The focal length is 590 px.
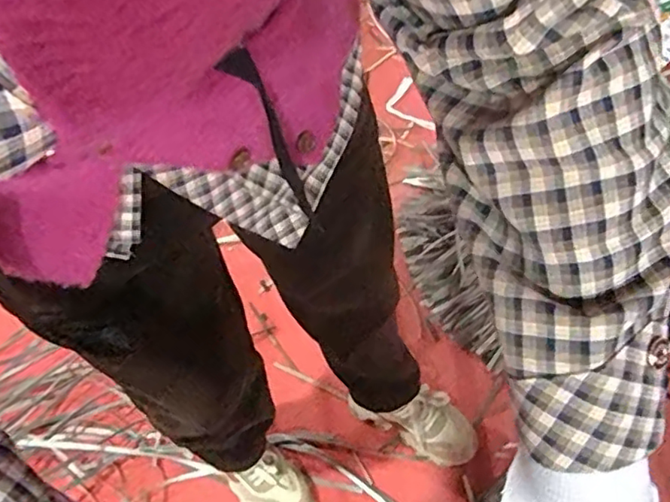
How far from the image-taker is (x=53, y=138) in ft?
0.732

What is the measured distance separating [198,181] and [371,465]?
2.260 feet

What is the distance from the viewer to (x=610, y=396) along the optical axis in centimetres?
23.3

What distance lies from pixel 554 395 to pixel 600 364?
25 millimetres

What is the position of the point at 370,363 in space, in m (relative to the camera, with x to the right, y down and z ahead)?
(0.052, 0.150, 0.778)

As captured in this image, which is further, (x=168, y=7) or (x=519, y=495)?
(x=519, y=495)

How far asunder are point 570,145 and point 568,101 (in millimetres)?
17

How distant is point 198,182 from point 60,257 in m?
0.095

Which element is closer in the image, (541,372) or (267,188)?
(541,372)

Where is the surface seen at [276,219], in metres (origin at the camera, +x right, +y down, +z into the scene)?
(-0.044, -0.026, 0.515)

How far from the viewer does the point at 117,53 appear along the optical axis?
210 millimetres

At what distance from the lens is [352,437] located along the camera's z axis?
997mm

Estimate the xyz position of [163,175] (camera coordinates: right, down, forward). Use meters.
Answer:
(-0.105, -0.048, 0.407)

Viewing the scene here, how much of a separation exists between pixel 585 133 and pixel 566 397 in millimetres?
112

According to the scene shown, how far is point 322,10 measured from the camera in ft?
1.218

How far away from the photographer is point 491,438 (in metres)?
0.952

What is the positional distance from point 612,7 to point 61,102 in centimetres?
19.3

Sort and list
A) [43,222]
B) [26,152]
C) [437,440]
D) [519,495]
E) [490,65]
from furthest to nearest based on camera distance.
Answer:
[437,440], [43,222], [519,495], [490,65], [26,152]

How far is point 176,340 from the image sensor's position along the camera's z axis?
23.53 inches

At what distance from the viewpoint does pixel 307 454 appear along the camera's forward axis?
3.263 ft

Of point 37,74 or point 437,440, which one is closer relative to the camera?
point 37,74

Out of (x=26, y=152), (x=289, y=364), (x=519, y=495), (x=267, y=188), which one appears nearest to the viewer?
(x=26, y=152)

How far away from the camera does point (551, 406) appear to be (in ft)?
0.802
